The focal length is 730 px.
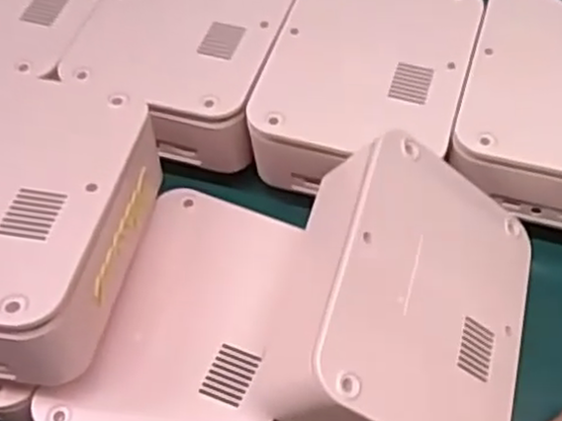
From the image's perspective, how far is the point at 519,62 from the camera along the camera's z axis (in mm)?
361

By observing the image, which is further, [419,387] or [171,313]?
[171,313]

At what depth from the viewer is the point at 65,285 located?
0.891 ft

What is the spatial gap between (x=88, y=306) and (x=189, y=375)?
0.171 feet

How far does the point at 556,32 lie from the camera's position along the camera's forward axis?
14.57 inches

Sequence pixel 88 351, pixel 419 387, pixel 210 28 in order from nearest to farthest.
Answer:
pixel 419 387 → pixel 88 351 → pixel 210 28

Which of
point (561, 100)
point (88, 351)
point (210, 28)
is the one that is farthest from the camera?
point (210, 28)

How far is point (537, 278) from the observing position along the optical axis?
0.366 m

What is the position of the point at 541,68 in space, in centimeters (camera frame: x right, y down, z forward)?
(13.1, -7.1, 35.7)

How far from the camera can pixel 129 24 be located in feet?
1.322

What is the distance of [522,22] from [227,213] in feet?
0.601

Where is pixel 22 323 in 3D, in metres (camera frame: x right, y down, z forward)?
(-0.088, 0.040, 0.262)

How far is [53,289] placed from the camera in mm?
270

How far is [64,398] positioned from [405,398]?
143 mm

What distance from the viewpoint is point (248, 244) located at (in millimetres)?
340

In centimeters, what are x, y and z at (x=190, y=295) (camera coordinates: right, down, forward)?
(-3.9, 3.9, 33.2)

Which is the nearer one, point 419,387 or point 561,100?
point 419,387

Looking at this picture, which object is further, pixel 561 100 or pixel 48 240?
pixel 561 100

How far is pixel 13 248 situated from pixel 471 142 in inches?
7.77

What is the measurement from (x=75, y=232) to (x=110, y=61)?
129 millimetres

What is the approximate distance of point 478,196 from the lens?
0.329m

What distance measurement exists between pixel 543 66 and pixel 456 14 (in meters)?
0.055

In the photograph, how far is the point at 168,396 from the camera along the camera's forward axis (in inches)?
12.15
